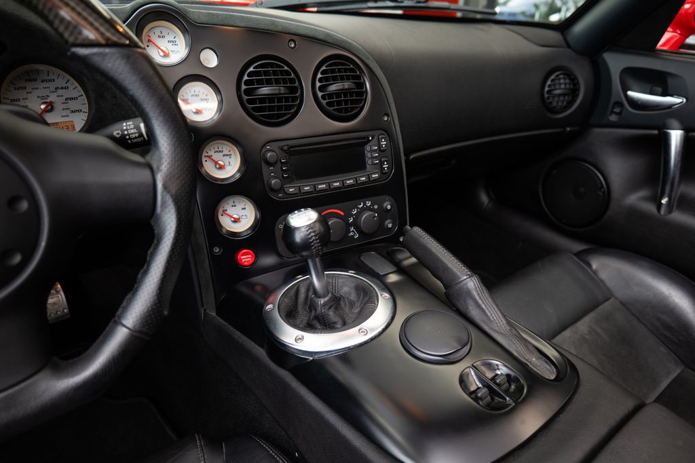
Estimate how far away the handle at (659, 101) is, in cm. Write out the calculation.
Opposite edges: (624, 95), (686, 102)
Physical size: about 11.1 cm
Size in the image = sqrt((686 - 624)^2 + (102 - 95)^2) = 62 px
Focal length: about 390 px
Depth = focal length * physical size / size in the image = 390 * 11.1 / 62 = 69.8 cm
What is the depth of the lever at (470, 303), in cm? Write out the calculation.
Opposite edges: (403, 227), (555, 379)
Physical size: about 22.6 cm
Size in the image = sqrt((555 - 403)^2 + (379 - 227)^2) = 215 px
Depth = focal length * physical size / size in the image = 390 * 22.6 / 215 = 41.0 cm
